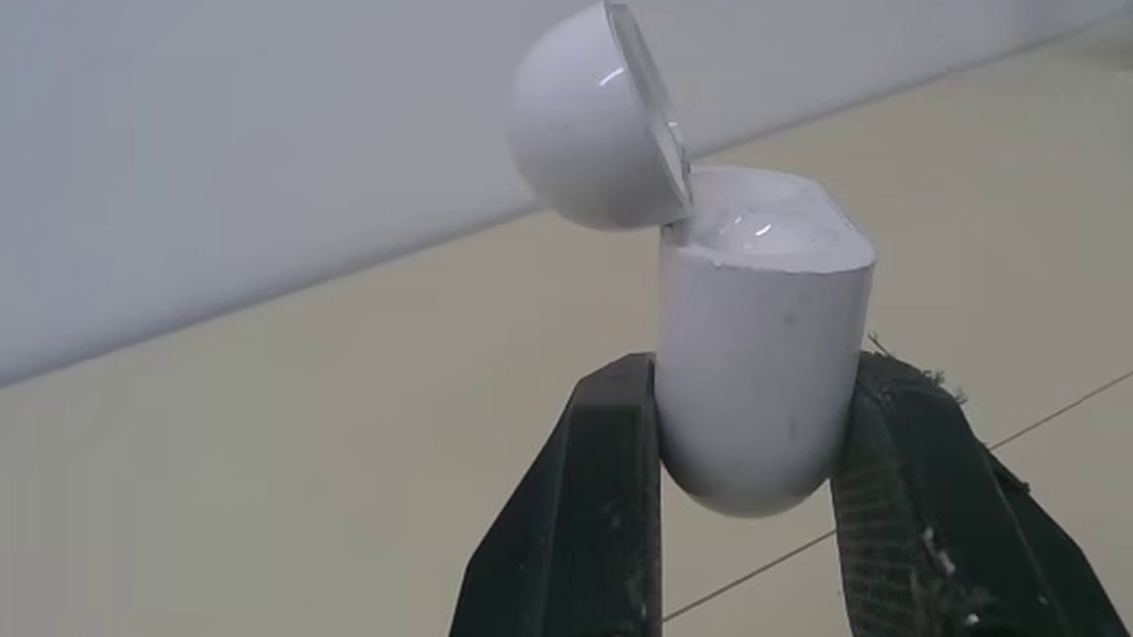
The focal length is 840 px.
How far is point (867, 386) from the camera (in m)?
0.08
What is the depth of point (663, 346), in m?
0.08
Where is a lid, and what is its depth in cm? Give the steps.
Pixel: (598, 149)
Opposite edges: (557, 26), (624, 227)
Size in the image = √((624 − 557)² + (227 − 26)²) = 212 px
Physical size ≈ 1.9 cm
Depth = focal length × physical size / size in the image = 840 × 1.9 / 212 = 7.5 cm
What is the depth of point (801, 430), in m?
0.08
